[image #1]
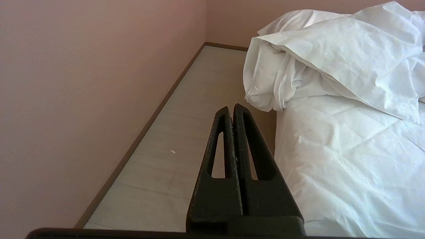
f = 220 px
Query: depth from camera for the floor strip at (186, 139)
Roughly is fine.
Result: Roughly 4 ft from the viewpoint.
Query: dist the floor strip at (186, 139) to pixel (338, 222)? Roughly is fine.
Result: Just about 3 ft.
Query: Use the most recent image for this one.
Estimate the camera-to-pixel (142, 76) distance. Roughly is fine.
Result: I'd estimate 4 ft.
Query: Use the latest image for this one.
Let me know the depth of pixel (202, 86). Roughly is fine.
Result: It's 6 ft away.
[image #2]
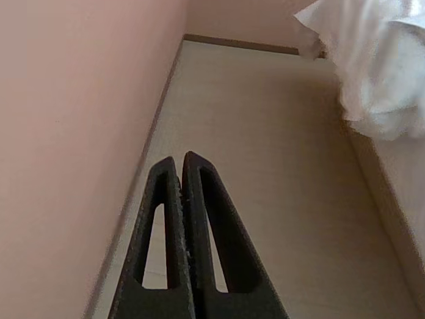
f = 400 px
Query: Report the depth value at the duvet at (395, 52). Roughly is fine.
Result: It's 3 ft away.
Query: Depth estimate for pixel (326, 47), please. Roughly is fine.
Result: About 5 ft from the camera.
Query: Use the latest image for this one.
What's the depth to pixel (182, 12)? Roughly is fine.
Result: Close to 7 ft.
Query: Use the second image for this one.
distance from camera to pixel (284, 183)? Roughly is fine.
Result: 5 ft or so.
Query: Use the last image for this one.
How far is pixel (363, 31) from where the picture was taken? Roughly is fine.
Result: 5 ft.
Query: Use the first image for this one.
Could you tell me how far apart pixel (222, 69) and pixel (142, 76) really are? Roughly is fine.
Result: Around 3 ft.
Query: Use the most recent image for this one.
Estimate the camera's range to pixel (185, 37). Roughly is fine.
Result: Depth: 9 ft.
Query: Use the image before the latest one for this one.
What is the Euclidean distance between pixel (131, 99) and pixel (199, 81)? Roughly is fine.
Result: 3 ft
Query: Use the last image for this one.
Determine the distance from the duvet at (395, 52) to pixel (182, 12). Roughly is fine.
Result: Best guess: 5 ft.
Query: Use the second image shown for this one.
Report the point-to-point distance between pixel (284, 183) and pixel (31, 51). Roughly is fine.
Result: Straight line: 4 ft.
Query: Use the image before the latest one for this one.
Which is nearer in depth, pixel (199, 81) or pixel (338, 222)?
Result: The nearer one is pixel (338, 222).
